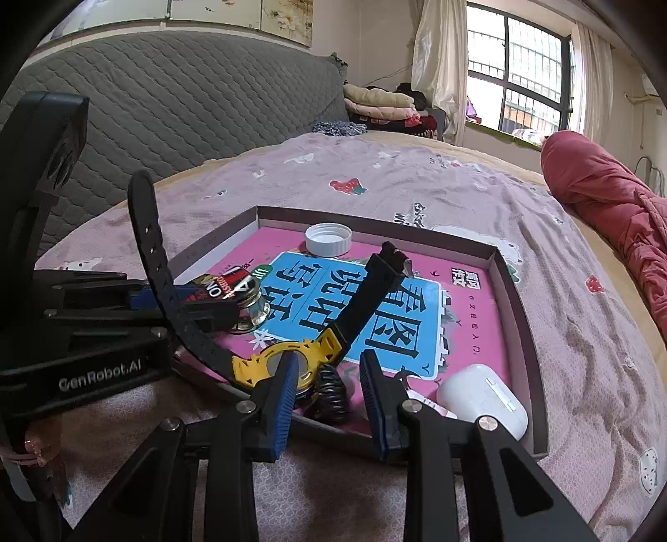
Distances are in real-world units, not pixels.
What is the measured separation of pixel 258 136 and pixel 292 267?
90.7 cm

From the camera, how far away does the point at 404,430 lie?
2.71 inches

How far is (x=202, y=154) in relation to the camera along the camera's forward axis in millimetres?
673

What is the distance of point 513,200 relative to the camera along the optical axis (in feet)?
1.415

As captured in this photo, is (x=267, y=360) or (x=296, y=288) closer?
(x=267, y=360)

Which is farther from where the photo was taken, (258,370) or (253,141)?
(253,141)

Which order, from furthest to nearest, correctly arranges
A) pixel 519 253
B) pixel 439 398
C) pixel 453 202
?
pixel 453 202 → pixel 519 253 → pixel 439 398

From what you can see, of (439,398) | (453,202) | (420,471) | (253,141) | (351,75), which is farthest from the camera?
(351,75)

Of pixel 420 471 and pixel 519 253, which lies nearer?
pixel 420 471

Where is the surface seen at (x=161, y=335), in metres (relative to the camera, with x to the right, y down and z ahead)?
(-0.062, 0.016, 0.078)

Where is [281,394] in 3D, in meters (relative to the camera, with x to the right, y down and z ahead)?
(-0.018, 0.036, 0.084)

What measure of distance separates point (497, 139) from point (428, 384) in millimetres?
2955

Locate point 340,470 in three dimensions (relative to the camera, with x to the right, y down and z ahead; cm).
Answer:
(0.5, 9.5, 11.3)

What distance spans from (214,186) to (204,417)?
0.489 metres

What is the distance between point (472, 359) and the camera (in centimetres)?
16.0

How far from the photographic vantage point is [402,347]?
172mm

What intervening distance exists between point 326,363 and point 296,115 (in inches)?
51.13

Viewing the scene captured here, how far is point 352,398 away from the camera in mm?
141

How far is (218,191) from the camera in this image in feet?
1.490

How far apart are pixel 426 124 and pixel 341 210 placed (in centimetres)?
185.3

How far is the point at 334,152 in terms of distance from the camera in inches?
26.23

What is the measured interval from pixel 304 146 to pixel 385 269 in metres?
0.746

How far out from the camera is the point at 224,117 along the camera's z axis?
69.6 cm
